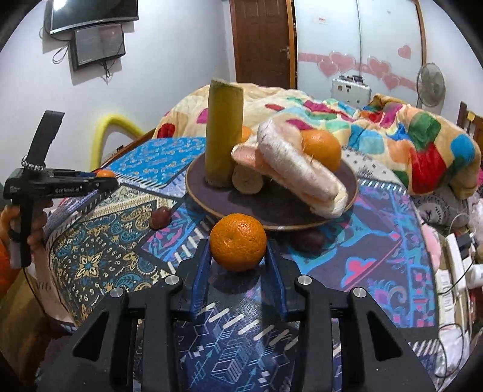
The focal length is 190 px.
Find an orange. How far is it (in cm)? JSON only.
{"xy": [238, 237], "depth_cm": 10.5}
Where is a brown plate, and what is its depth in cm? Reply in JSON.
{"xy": [279, 210], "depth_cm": 16.9}
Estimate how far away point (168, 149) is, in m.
0.333
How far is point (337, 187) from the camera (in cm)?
12.5
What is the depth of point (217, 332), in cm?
9.3
